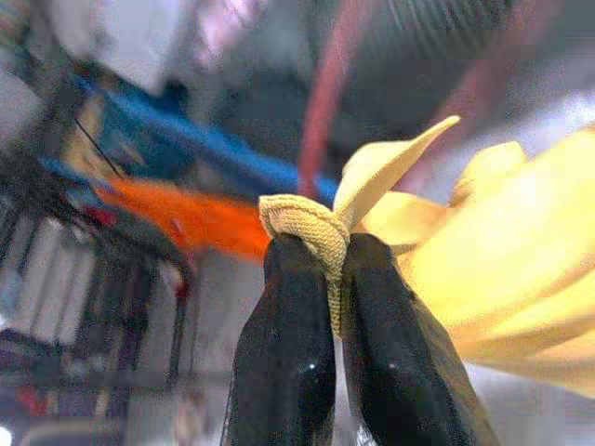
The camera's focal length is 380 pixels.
How much is the distance from the surface at (289, 234) to the surface at (359, 305)?
0.027 m
What's the depth of the surface at (471, 395) in this frame?
0.061 m
Relative to the camera, is the surface at (289, 234) nearer than the surface at (237, 366)? True or false?
false
Estimate the distance between the camera and the surface at (179, 39).
1.029 m
In this picture, how far from the camera is the surface at (359, 305)?
0.068 m
Compute the depth of the surface at (120, 25) in camera coordinates.
0.997 m
